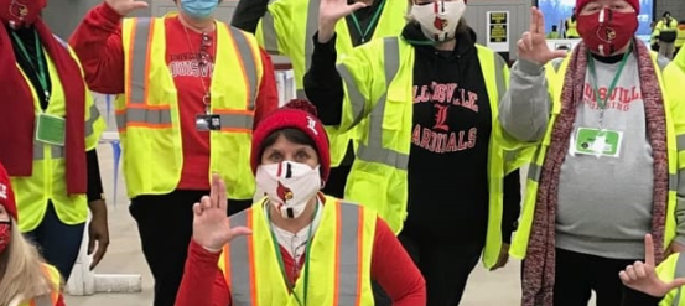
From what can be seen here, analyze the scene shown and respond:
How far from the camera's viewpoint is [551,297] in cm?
350

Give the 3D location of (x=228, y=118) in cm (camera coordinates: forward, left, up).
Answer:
(402, 41, 13)

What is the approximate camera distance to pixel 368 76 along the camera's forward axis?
3626mm

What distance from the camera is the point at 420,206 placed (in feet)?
11.8

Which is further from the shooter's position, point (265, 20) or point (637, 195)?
point (265, 20)

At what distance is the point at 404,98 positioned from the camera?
141 inches

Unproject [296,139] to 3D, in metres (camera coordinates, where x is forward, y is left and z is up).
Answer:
(2.95, 0.12, 0.04)

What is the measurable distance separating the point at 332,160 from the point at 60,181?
1.01 m

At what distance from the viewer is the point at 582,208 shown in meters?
3.39

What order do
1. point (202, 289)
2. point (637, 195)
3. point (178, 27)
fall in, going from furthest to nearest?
point (178, 27)
point (637, 195)
point (202, 289)

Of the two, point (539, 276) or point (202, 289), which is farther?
point (539, 276)

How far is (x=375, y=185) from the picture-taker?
361 cm

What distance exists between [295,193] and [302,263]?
21 centimetres

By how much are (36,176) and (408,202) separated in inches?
47.7

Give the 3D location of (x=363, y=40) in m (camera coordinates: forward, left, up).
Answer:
(4.13, -0.08, 0.42)

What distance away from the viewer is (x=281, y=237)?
3012 millimetres

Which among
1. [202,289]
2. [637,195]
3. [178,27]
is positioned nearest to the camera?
[202,289]

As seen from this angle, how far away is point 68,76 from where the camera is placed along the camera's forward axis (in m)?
3.71

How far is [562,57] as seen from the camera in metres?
3.58

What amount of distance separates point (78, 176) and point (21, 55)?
435 mm

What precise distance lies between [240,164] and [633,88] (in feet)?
4.74

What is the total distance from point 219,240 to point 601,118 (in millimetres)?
1355

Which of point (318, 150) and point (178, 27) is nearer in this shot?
point (318, 150)
